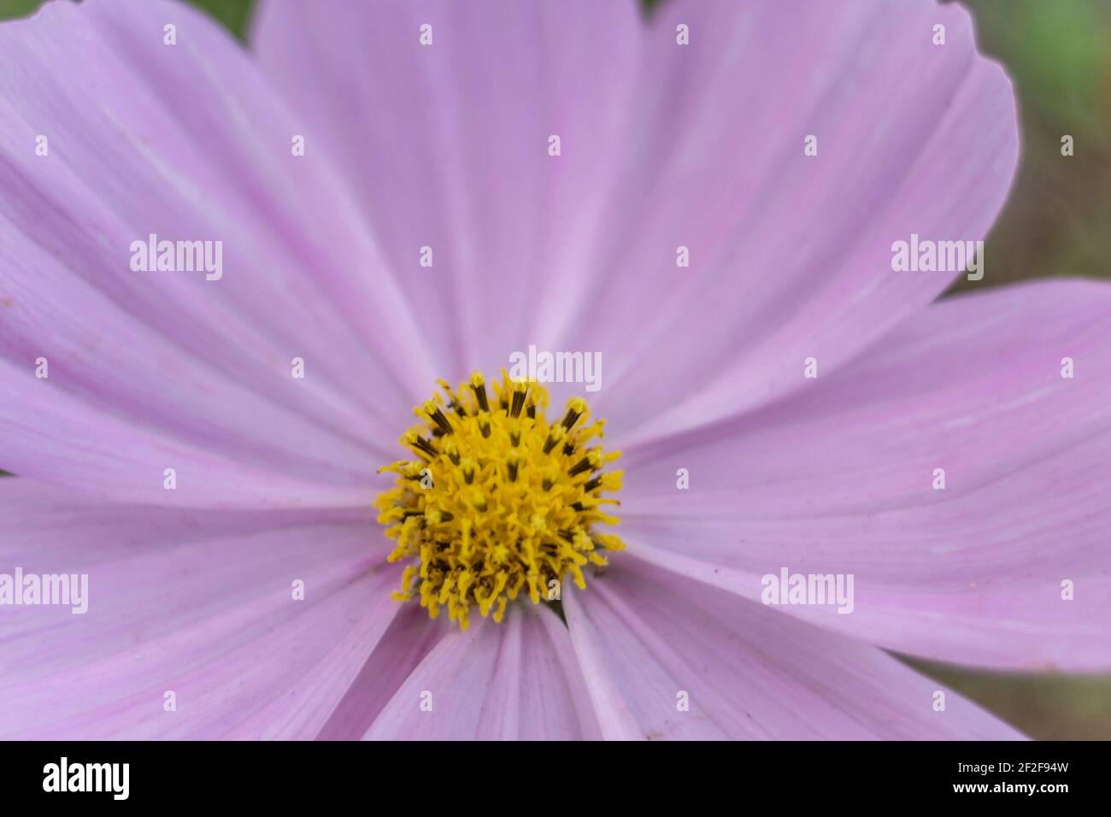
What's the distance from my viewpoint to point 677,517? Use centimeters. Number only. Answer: 9.1
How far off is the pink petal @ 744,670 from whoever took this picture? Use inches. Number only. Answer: 3.3
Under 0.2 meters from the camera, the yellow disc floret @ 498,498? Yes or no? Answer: Yes
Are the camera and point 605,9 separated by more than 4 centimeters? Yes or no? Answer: Yes
